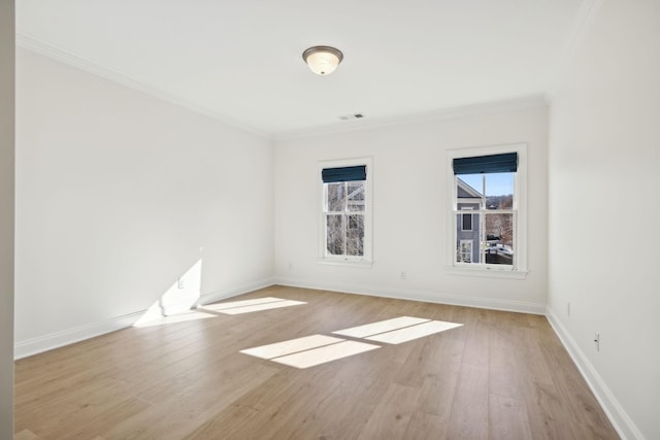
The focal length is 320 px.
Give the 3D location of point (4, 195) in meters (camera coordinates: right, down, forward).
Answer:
(-1.11, -0.08, 1.10)

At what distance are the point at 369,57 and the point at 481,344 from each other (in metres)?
2.97

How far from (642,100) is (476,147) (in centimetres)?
288

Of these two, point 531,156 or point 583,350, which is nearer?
point 583,350

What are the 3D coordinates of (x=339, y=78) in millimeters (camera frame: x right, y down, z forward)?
(108, -1559, 3568)

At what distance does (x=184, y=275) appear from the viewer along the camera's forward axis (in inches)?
169

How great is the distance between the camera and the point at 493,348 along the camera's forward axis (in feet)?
9.99

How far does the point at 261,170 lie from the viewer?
5688mm

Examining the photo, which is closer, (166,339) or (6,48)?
(6,48)

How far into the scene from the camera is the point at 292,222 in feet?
19.2

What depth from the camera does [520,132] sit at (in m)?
4.23

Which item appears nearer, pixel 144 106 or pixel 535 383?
pixel 535 383

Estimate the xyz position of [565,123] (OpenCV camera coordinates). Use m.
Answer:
(2.29, -0.94, 3.15)

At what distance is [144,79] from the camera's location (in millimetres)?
3604

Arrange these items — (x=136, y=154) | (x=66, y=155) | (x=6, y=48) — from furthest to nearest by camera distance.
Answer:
(x=136, y=154) → (x=66, y=155) → (x=6, y=48)

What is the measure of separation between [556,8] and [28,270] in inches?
188

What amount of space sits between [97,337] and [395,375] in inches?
117

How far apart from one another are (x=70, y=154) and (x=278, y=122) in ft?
9.17

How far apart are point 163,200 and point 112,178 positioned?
2.06ft

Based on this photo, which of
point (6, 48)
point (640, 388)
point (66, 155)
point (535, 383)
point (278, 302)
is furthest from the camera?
point (278, 302)

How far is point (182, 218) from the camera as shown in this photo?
425cm

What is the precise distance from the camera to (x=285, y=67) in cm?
330

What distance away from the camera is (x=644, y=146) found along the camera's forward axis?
1.65 meters
